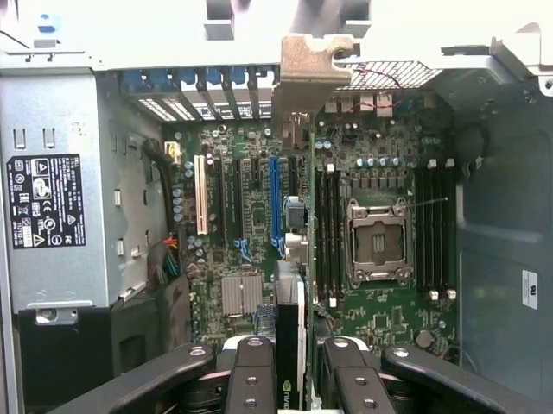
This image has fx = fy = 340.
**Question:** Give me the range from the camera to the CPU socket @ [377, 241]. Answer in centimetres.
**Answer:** around 38.7 centimetres

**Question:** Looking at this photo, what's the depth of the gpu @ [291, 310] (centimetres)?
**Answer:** around 12.4 centimetres

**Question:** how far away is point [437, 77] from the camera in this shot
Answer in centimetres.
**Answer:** around 31.1 centimetres

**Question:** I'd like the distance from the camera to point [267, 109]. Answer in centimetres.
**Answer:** around 33.7 centimetres

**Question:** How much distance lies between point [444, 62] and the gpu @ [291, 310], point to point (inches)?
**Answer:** around 8.9 inches

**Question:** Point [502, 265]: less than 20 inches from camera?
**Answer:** yes

